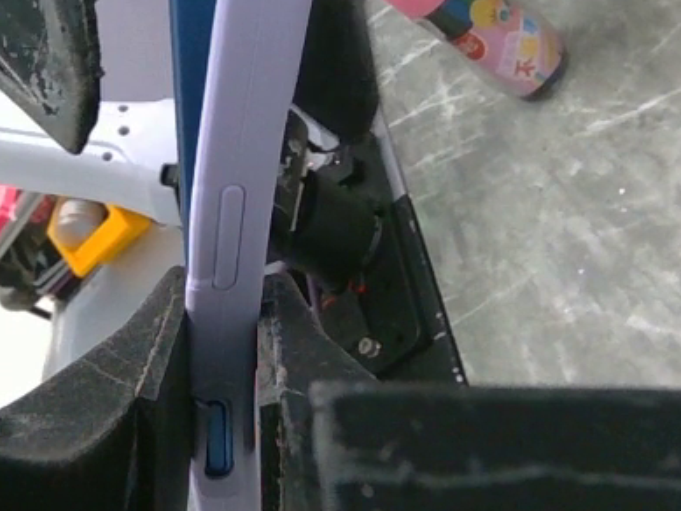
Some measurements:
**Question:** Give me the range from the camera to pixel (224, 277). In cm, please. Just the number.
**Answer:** 11

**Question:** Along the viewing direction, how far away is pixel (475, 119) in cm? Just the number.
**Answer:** 50

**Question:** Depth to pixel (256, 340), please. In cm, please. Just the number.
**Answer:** 11

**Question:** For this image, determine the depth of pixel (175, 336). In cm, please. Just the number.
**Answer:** 11

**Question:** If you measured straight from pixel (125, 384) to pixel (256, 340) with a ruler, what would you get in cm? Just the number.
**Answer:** 3

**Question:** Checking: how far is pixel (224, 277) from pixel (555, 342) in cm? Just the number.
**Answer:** 30

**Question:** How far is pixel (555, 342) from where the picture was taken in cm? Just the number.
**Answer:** 39

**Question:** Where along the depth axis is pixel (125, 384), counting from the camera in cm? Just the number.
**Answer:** 9

